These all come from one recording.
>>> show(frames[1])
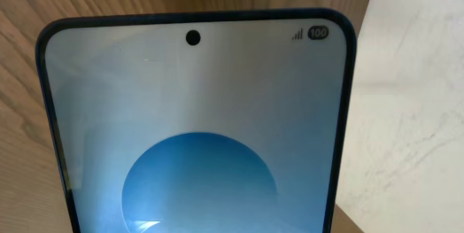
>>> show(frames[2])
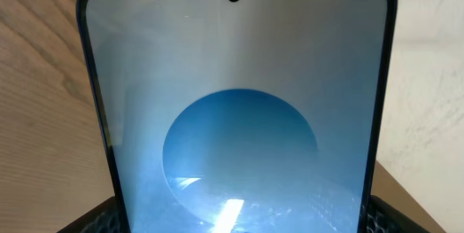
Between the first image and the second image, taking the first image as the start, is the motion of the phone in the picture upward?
yes

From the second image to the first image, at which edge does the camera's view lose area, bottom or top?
bottom

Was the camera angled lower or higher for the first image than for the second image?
higher

